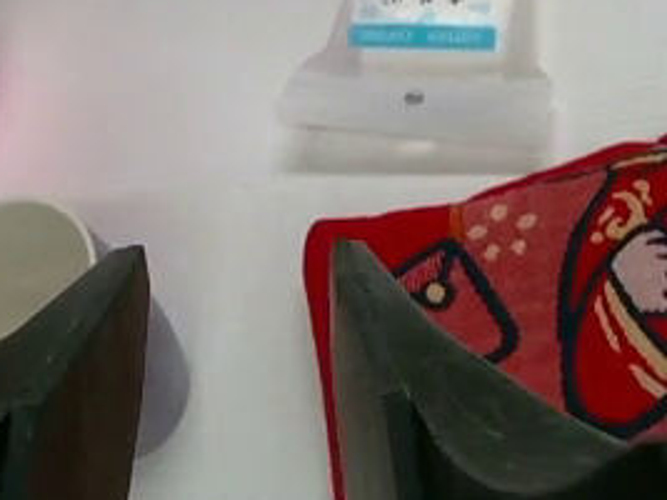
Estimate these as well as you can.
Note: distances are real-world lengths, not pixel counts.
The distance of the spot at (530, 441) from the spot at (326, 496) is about 30.4 centimetres.
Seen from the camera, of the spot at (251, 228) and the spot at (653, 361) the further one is the spot at (251, 228).
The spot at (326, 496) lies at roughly 37.4 centimetres from the camera.
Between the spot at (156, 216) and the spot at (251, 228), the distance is 4.9 centimetres.
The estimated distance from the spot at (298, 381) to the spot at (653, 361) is 13.7 centimetres.
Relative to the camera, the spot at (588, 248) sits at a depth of 34.0 centimetres.
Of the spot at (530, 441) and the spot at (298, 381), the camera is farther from the spot at (298, 381).
